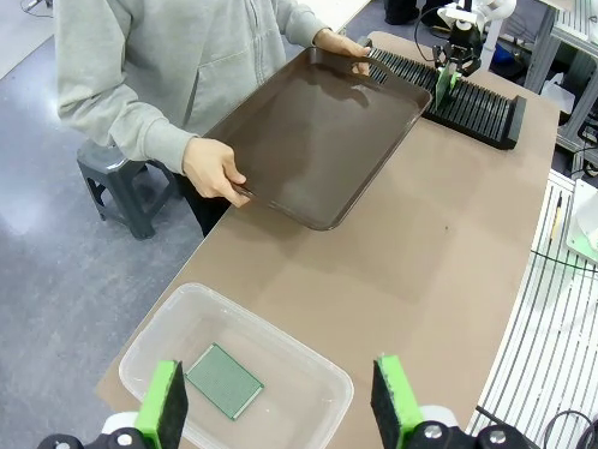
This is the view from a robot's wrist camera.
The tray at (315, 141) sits 74.9 cm from the camera.
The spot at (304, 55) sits 85.7 cm from the camera.
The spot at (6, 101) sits 245.2 cm from the camera.
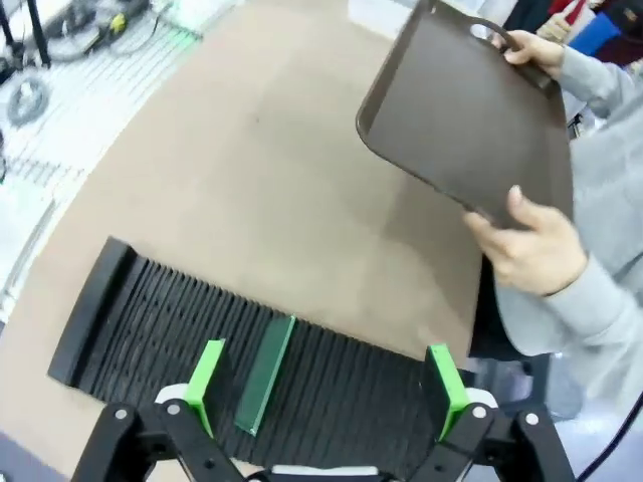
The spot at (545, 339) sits 47.0 cm from the camera.
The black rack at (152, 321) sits 36.5 cm from the camera.
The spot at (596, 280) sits 29.7 cm from the camera.
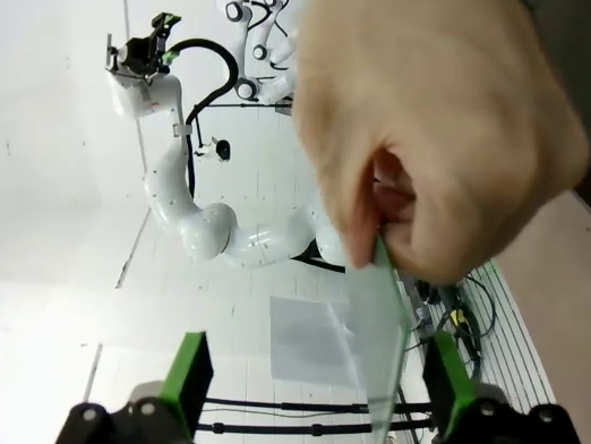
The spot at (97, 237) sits 341.7 cm from the camera.
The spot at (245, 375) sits 268.9 cm from the camera.
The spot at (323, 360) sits 119.6 cm from the camera.
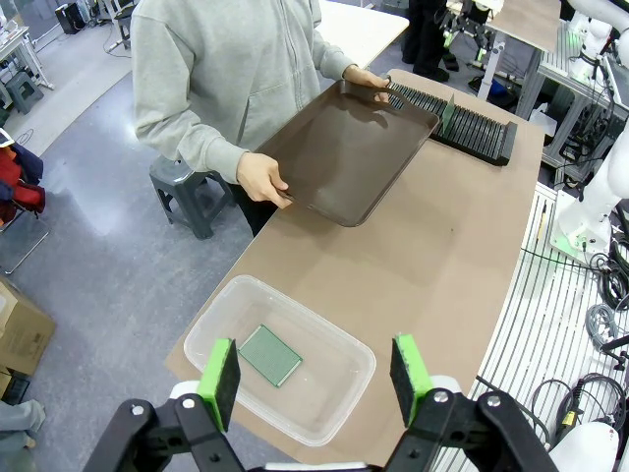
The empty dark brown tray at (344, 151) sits 75.1 cm from the camera.
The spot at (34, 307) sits 154.8 cm from the camera.
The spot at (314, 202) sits 68.4 cm from the camera.
